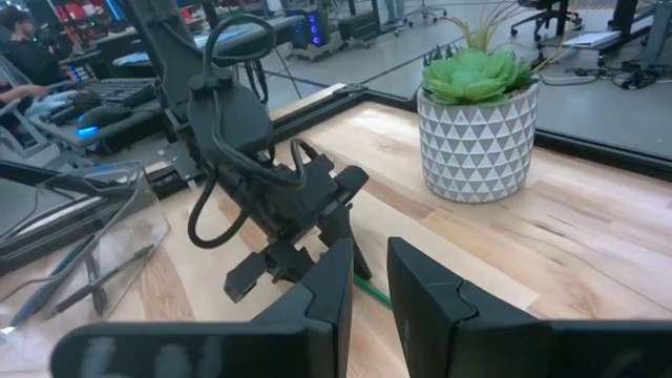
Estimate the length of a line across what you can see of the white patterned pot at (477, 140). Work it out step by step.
Real span ~ 12.3 cm
Edge pixels: (421, 146), (532, 141)
Span in the image = sqrt((532 - 421)**2 + (146 - 141)**2) = 111 px
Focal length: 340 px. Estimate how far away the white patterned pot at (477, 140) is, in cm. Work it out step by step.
Depth = focal length * real span / span in the image = 340 * 12.3 / 111 = 37.7 cm
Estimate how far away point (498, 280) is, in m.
0.32
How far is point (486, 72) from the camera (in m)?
0.35
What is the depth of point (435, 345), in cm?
6.8
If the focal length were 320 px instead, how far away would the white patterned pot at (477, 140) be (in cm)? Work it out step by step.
Depth = focal length * real span / span in the image = 320 * 12.3 / 111 = 35.5 cm
